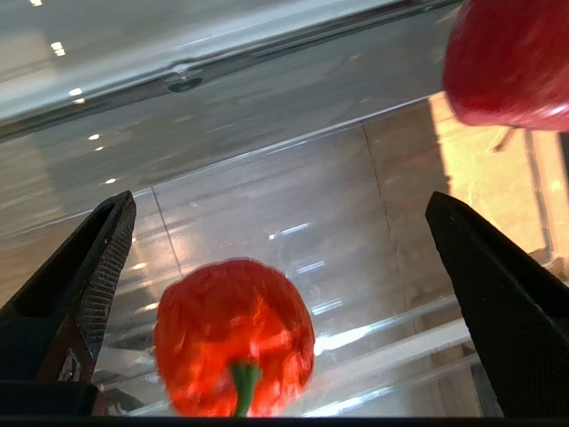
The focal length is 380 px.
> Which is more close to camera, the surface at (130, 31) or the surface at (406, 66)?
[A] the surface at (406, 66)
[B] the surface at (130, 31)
[B] the surface at (130, 31)
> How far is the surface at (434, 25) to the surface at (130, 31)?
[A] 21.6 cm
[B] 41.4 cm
[A] 21.6 cm
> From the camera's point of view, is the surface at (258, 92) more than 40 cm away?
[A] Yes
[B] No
[B] No
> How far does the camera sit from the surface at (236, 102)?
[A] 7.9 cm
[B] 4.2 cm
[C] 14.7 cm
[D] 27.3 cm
[D] 27.3 cm
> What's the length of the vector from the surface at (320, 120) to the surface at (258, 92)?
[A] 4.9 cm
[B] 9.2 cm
[A] 4.9 cm
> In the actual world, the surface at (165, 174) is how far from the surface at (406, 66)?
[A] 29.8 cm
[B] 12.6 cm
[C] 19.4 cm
[C] 19.4 cm
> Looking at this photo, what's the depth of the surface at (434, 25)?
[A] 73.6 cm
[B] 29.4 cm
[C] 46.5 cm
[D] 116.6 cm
[B] 29.4 cm
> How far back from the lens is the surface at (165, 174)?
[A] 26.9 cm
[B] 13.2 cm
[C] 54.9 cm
[A] 26.9 cm
